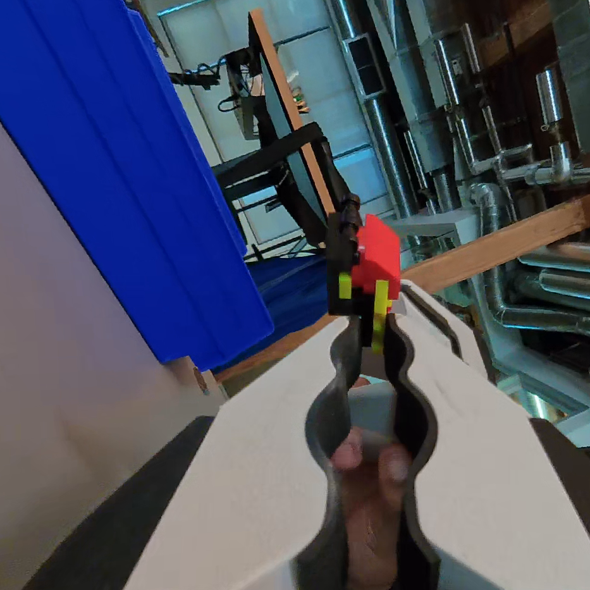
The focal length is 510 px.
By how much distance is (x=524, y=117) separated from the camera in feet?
13.081

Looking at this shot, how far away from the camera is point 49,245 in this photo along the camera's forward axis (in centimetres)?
35.5

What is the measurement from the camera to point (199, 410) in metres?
0.509

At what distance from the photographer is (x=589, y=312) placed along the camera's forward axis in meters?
3.262

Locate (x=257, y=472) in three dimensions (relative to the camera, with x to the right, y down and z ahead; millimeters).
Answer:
(-6, 29, 82)

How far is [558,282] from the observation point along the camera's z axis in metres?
3.064

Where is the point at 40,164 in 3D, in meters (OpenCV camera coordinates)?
(-0.163, -0.081, 0.388)

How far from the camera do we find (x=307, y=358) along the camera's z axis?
112 millimetres

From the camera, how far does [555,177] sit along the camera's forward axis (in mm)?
2986

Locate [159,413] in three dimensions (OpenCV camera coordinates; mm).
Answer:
(-98, 92, 396)

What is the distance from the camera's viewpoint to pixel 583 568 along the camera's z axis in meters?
0.058

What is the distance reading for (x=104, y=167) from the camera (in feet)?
1.278
